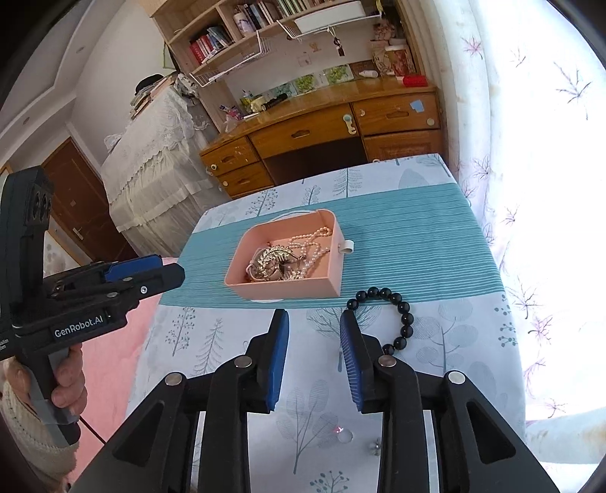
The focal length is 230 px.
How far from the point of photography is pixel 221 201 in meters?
1.363

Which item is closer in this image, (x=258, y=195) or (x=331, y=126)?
(x=258, y=195)

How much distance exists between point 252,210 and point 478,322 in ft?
1.631

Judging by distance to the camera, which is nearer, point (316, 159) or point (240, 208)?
point (240, 208)

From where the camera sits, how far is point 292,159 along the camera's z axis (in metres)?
1.038

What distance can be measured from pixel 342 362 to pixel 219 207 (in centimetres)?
56.0

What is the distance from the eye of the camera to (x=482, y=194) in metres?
0.535

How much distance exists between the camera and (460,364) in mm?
175

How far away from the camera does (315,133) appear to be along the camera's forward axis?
901 millimetres

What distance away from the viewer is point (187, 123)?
111.4 centimetres

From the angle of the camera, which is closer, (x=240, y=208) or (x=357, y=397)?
(x=357, y=397)

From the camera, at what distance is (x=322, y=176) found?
0.520 meters

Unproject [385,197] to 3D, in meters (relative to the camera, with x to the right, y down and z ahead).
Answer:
(0.144, -0.087, 0.387)

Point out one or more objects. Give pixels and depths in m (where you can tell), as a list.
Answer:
- black bead bracelet (394,311)
- pink box (321,288): 0.279 m
- small clear bead (343,434)

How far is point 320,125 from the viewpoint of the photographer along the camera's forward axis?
0.868 m

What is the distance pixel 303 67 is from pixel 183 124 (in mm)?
781

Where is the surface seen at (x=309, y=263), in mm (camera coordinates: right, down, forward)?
(9, 24, 341)

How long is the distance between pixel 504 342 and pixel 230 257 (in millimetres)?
470
